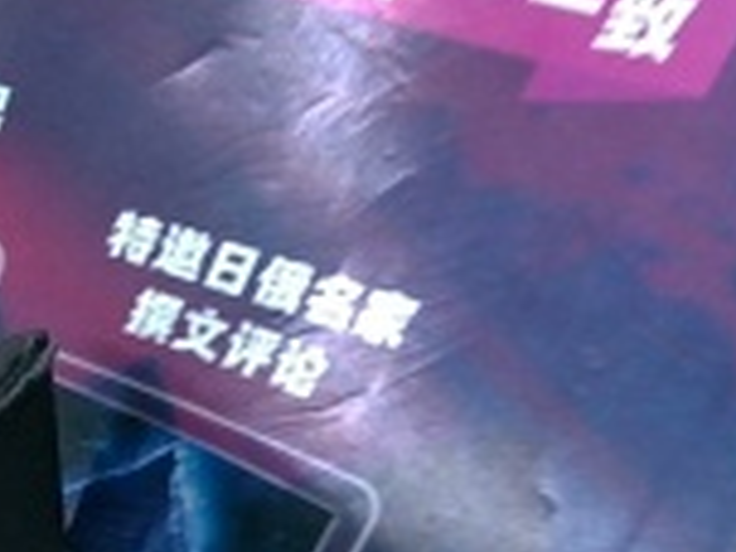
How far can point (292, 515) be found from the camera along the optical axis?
9.5cm

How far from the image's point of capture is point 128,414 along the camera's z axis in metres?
0.114

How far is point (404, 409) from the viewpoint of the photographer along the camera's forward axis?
9.6cm

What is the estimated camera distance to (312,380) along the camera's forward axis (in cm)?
10.7

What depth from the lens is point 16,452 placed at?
0.079 metres

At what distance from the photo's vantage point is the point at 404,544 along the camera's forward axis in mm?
91

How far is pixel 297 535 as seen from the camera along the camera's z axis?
93mm

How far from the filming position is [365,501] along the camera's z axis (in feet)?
0.301

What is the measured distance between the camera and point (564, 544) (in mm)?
87
